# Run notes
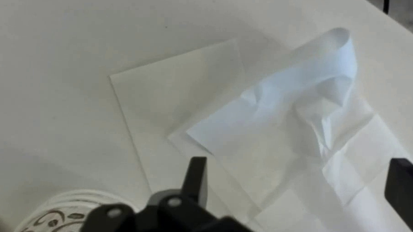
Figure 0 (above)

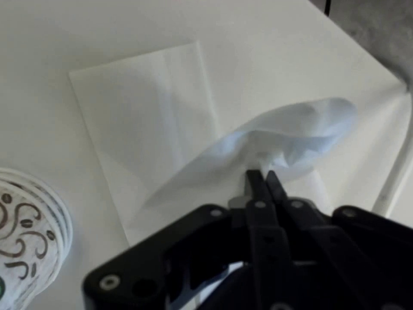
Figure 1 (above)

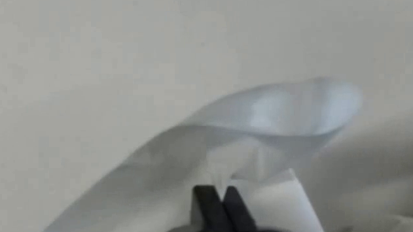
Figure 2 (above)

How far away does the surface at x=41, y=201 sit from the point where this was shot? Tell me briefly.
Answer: 22.9 centimetres from the camera.
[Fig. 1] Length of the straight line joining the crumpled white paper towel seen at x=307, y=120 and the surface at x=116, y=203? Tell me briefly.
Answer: Approximately 13.4 centimetres.
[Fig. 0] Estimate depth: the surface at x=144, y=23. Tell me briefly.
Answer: 20.7 centimetres, roughly.
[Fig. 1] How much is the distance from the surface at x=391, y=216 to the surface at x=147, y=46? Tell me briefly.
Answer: Somewhere around 21.3 centimetres.
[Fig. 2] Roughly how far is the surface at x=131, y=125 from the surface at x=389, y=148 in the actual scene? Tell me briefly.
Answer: My estimate is 12.2 centimetres.
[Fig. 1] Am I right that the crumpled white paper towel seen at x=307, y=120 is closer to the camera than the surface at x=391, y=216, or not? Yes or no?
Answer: Yes.
